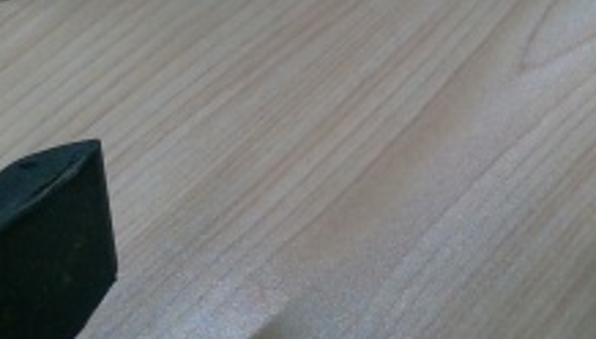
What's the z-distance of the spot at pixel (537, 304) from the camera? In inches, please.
5 inches.
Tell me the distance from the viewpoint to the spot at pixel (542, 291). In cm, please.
14 centimeters.
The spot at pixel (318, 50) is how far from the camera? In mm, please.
193 millimeters.
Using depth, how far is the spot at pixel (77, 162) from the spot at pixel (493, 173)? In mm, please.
108 millimeters.
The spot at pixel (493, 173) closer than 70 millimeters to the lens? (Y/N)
N.
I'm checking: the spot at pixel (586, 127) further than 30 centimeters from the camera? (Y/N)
N.
